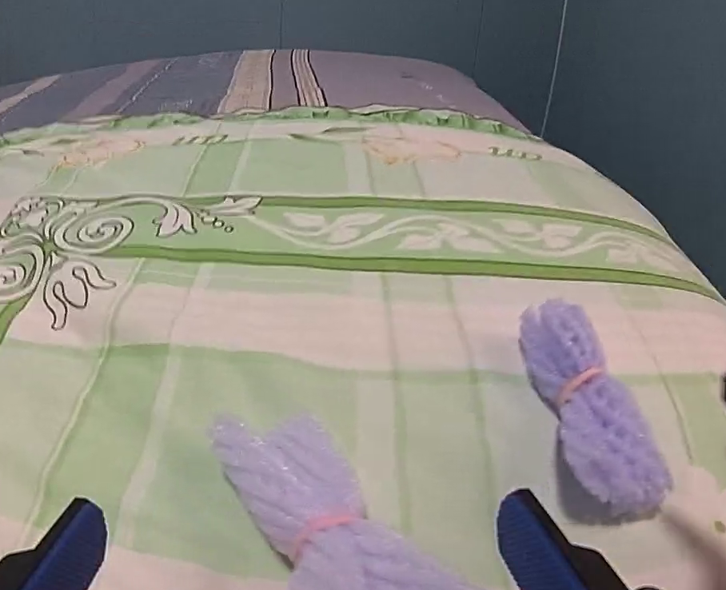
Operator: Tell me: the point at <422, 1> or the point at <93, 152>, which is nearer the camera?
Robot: the point at <93, 152>
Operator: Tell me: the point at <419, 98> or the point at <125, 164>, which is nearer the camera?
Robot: the point at <125, 164>
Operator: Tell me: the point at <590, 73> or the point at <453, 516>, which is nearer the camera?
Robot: the point at <453, 516>
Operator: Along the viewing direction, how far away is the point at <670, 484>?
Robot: 0.190m
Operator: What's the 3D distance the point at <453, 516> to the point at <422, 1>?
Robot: 1.477m
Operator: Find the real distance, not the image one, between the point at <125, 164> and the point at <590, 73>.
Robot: 1.281m
